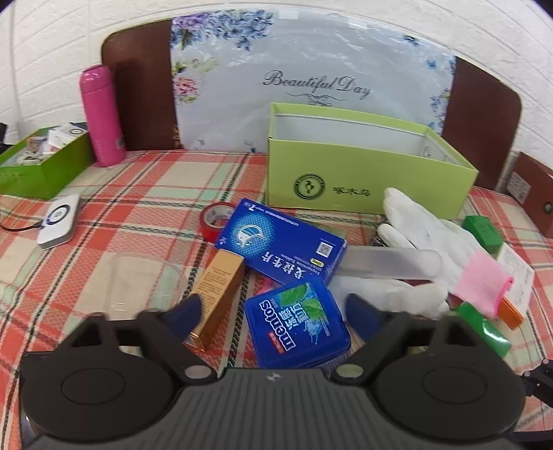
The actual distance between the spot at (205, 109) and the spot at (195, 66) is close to 80 millimeters.
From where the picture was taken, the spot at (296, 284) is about 157 millimeters away.
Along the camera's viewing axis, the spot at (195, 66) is 340 millimeters out.
